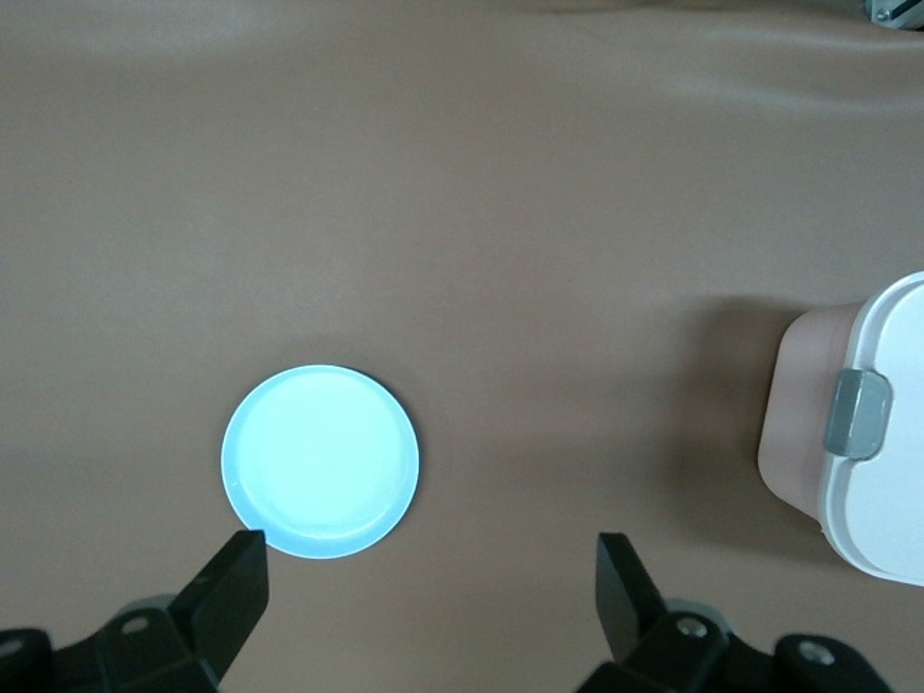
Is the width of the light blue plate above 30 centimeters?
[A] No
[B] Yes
[A]

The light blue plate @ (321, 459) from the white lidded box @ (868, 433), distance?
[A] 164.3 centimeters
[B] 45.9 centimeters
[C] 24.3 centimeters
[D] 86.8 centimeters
[B]

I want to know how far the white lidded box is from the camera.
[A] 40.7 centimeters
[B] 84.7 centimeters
[A]

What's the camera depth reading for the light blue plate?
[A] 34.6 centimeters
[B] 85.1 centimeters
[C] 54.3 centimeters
[C]

